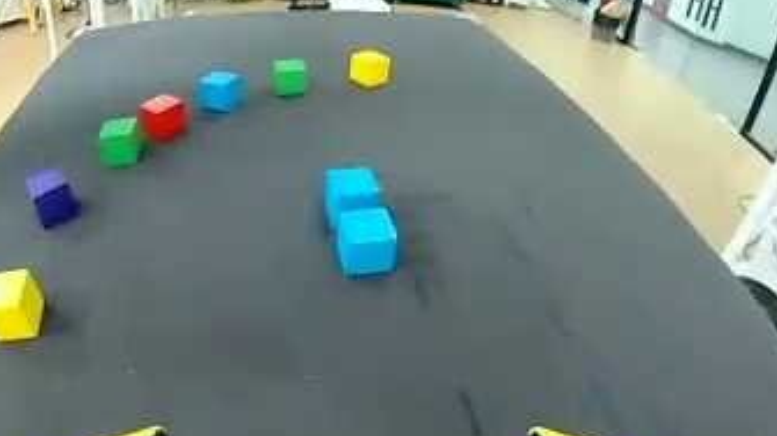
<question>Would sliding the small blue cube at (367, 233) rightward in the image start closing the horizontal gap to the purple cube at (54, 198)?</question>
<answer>No.</answer>
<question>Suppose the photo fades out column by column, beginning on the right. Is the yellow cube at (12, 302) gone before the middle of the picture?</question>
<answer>No.</answer>
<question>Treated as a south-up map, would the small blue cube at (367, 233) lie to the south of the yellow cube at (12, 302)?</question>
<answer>Yes.</answer>
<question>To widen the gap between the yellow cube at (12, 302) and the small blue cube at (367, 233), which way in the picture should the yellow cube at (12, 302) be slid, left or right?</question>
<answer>Left.</answer>
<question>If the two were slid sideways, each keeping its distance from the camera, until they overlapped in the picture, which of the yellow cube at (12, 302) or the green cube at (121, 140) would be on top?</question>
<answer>The yellow cube.</answer>
